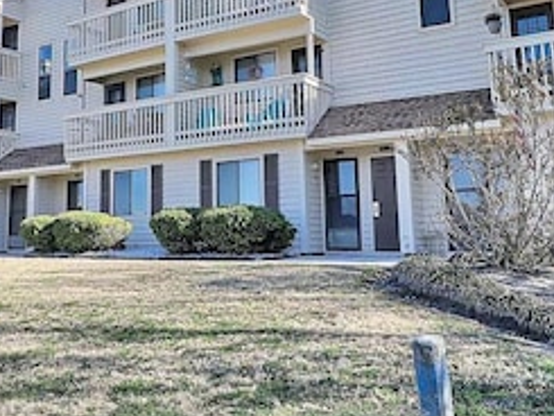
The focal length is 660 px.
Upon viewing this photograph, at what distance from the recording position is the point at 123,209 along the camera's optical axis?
64.7ft

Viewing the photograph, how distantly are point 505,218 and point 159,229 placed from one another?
932cm

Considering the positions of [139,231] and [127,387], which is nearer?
[127,387]

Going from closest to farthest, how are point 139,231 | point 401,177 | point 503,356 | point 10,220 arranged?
point 503,356, point 401,177, point 139,231, point 10,220

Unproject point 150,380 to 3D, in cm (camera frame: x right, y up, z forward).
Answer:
(-105, -139, 544)

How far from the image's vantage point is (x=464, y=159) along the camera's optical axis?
33.8 ft

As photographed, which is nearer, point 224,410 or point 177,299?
point 224,410

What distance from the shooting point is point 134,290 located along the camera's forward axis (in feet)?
30.6

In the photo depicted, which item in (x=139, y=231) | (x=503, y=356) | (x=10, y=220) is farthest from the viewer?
(x=10, y=220)

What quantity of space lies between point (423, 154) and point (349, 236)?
6569 millimetres

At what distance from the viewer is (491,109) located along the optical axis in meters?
14.5

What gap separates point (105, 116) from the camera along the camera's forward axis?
19.4 m

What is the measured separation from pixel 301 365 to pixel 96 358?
76.4 inches

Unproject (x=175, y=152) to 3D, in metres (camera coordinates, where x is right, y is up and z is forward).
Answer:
(-2.91, 1.58, 18.29)

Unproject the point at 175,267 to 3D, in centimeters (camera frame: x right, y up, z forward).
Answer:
(-188, -106, 1194)

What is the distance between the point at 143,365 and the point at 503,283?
4.45 meters

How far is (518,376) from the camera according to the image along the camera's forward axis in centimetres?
529

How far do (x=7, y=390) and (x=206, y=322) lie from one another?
224cm

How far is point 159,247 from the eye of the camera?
18.8 meters

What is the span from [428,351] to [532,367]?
1.89 meters

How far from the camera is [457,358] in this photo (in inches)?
224

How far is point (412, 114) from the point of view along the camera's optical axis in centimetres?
1574

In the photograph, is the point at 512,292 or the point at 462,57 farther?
the point at 462,57
